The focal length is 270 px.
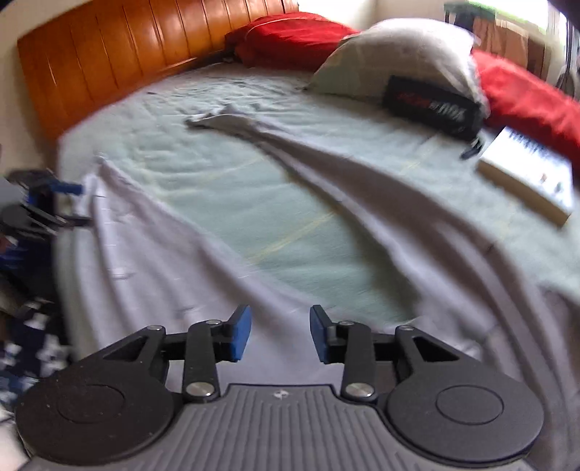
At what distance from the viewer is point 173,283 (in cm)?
22.5

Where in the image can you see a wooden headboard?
[109, 65]

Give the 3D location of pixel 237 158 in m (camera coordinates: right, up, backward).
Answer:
(-0.061, 0.127, -0.359)

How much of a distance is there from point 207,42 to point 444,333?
4.616ft

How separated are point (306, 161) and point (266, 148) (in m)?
0.076

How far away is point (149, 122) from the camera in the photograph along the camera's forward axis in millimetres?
513

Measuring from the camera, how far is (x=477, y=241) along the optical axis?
20.3cm

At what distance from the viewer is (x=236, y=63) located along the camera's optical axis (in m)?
0.889

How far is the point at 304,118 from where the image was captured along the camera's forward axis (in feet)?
1.466

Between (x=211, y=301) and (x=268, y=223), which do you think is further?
(x=268, y=223)

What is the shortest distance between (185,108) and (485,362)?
679mm

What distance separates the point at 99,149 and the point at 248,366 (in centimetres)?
56.8

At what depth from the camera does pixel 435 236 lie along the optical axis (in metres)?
0.221

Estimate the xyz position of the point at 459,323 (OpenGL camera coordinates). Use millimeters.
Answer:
(137, -57, -168)

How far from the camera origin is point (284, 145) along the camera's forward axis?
0.360 meters

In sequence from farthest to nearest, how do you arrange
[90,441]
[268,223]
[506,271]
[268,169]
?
[268,169]
[268,223]
[506,271]
[90,441]

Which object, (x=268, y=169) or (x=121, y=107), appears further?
(x=121, y=107)

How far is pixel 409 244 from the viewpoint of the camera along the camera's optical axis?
0.222 meters
